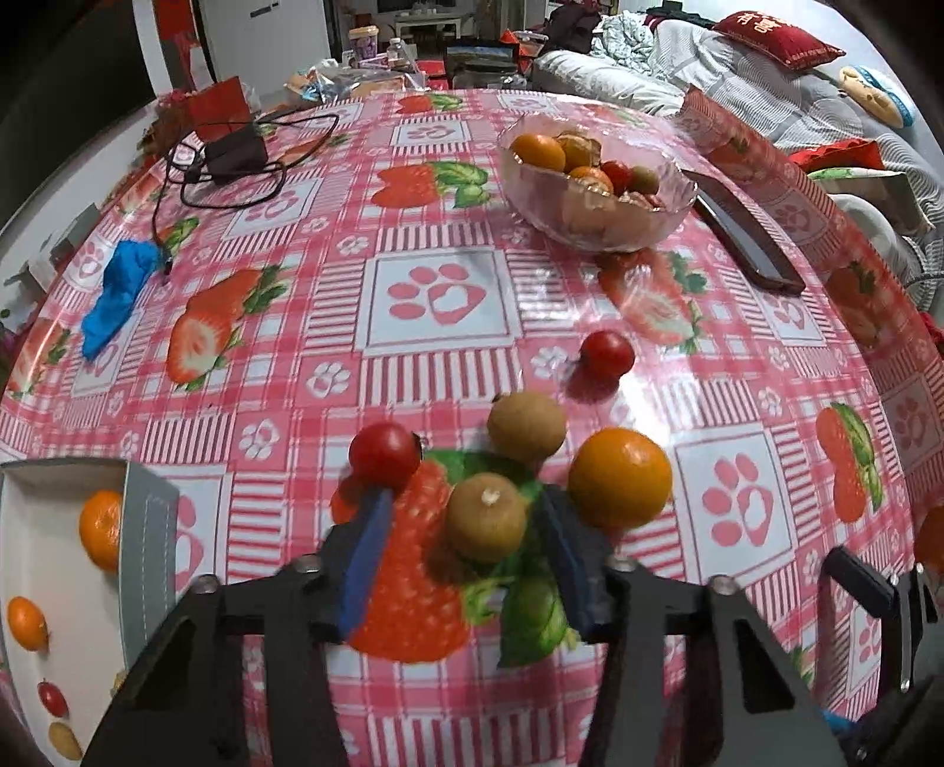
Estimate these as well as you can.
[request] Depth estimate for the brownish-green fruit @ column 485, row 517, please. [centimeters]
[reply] 10 cm.
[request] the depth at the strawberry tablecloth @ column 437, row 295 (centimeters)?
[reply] 17 cm.
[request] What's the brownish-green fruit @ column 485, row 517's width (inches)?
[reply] 1 in.
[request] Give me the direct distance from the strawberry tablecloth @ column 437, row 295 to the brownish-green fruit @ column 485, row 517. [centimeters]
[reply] 11 cm.
